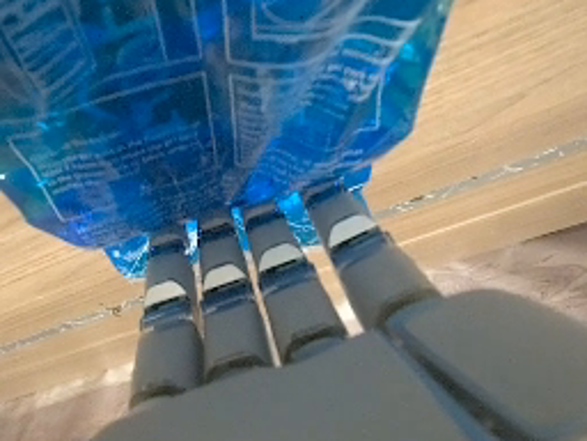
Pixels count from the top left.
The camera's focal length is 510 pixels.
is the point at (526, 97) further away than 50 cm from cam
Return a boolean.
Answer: false
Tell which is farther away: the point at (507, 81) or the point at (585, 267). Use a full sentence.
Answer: Of the point at (507, 81) and the point at (585, 267), the more remote from the camera is the point at (585, 267).
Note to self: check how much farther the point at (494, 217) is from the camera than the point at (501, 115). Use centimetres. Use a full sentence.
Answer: Measured from the camera, the point at (494, 217) sits behind the point at (501, 115) by 17.5 cm.
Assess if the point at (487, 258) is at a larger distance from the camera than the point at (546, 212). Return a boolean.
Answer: true
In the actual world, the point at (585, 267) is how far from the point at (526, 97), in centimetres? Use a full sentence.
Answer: As the crow flies, the point at (585, 267) to the point at (526, 97) is 37.7 cm.
